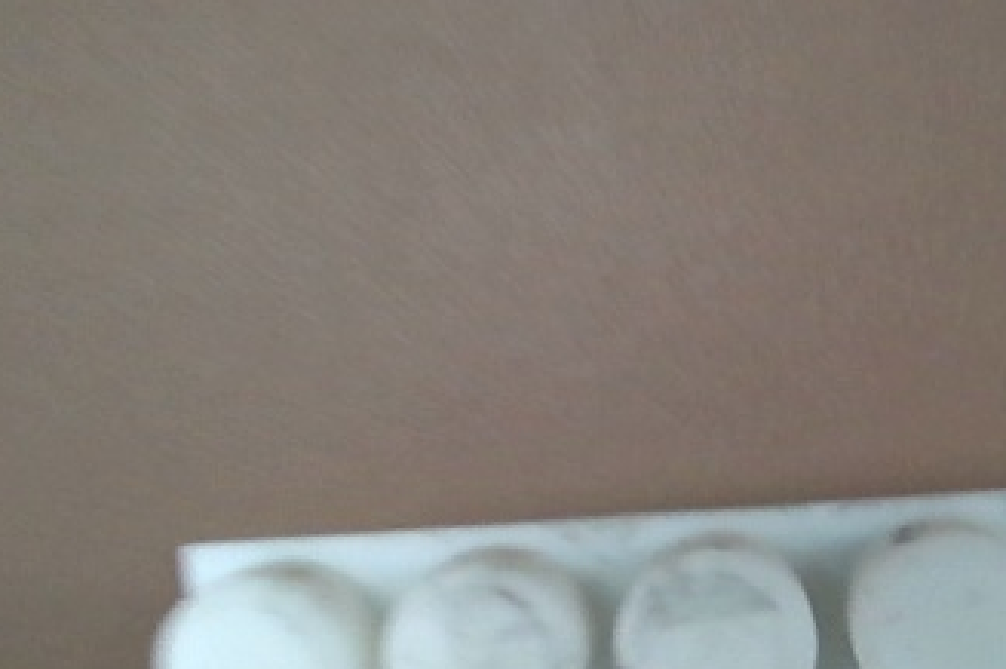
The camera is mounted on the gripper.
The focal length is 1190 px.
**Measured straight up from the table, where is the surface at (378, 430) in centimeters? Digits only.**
0.0

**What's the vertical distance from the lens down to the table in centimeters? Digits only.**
18.4

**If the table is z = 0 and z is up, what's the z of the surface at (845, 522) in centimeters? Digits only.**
1.6

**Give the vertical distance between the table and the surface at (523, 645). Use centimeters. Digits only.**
3.2

